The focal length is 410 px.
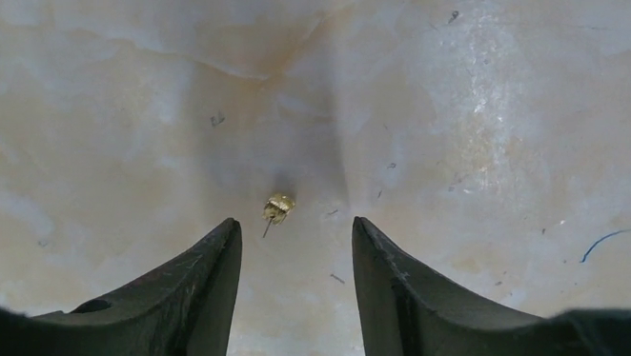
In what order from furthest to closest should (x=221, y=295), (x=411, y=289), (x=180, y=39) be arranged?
(x=180, y=39)
(x=221, y=295)
(x=411, y=289)

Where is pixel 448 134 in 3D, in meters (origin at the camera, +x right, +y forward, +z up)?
(0.047, 0.147, 0.015)

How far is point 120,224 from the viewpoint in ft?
0.556

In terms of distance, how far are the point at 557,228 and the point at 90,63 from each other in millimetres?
184

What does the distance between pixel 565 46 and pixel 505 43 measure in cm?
1.9

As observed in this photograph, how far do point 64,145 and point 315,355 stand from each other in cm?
14.3

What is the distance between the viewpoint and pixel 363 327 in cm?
12.5

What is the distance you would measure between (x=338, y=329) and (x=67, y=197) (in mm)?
130

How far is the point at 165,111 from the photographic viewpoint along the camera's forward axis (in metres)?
0.148

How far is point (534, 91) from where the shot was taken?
0.456ft

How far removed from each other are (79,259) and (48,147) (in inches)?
2.08

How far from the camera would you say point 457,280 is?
0.174 metres

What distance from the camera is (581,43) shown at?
0.432ft

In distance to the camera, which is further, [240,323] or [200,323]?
[240,323]

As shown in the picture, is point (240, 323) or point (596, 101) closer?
point (596, 101)

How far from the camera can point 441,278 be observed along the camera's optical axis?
9.3cm

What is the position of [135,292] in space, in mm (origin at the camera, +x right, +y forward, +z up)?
(-35, 80, -23)

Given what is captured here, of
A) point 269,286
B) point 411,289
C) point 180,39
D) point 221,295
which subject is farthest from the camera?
point 269,286

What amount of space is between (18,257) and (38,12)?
109 millimetres

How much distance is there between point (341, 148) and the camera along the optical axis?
0.495ft

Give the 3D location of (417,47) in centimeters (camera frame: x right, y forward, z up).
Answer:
(3.3, 13.4, 4.3)

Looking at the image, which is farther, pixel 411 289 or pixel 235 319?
pixel 235 319

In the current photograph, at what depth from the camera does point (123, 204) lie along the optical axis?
0.542 ft
